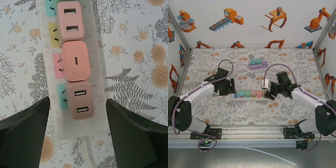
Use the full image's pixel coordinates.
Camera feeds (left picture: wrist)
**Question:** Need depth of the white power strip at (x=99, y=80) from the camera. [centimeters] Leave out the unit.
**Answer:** 19.6

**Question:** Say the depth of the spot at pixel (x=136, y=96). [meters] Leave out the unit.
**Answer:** 0.242

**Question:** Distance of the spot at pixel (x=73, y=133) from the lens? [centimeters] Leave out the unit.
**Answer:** 18.9

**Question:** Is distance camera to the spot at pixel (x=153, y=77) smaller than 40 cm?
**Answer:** Yes

